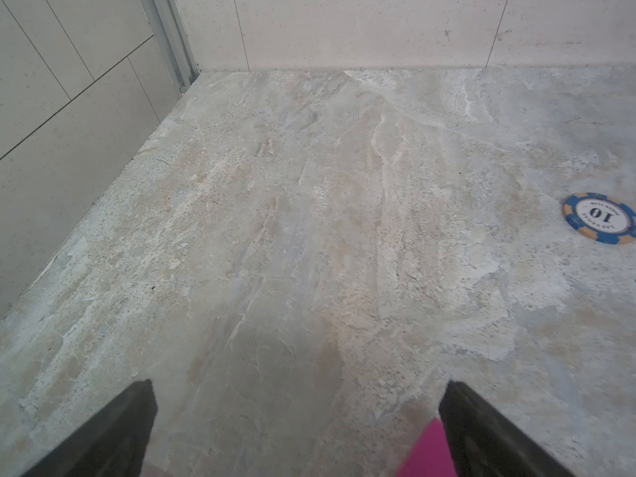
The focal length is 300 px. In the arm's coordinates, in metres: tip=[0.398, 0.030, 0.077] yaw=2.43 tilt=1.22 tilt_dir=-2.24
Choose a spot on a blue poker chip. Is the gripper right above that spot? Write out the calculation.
Blue poker chip: at (601, 218)
Spot straight below the gripper: (311, 444)
Offset right in the image: about 0.196 m
Offset up in the image: about 0.108 m
Image right, in the arm's axes = (cos(yaw), sin(yaw)) = (cos(2.43), sin(2.43)) = (-0.757, 0.653)
Image up, in the arm's axes = (-sin(yaw), cos(yaw)) = (-0.653, -0.757)
Move = offset right * image right + offset up * image up = 0.196 * (-0.757, 0.653) + 0.108 * (-0.653, -0.757) = (-0.219, 0.046) m
New position = tip + move = (0.398, 0.030) + (-0.219, 0.046) = (0.179, 0.076) m
Distance to move = sqrt((-0.219)^2 + 0.046^2) = 0.224 m
Lined up (within 0.02 m)? 0.224 >= 0.02, so no
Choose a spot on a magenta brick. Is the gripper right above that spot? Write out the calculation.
Magenta brick: at (428, 451)
Spot straight below the gripper: (311, 444)
Offset right in the image: about 0.049 m
Offset up in the image: about -0.006 m
Image right, in the arm's axes = (cos(yaw), sin(yaw)) = (cos(2.43), sin(2.43)) = (-0.757, 0.653)
Image up, in the arm's axes = (-sin(yaw), cos(yaw)) = (-0.653, -0.757)
Move = offset right * image right + offset up * image up = 0.049 * (-0.757, 0.653) + (-0.006) * (-0.653, -0.757) = (-0.033, 0.037) m
New position = tip + move = (0.398, 0.030) + (-0.033, 0.037) = (0.365, 0.067) m
Distance to move = sqrt((-0.033)^2 + 0.037^2) = 0.050 m
Lined up (within 0.02 m)? 0.050 >= 0.02, so no
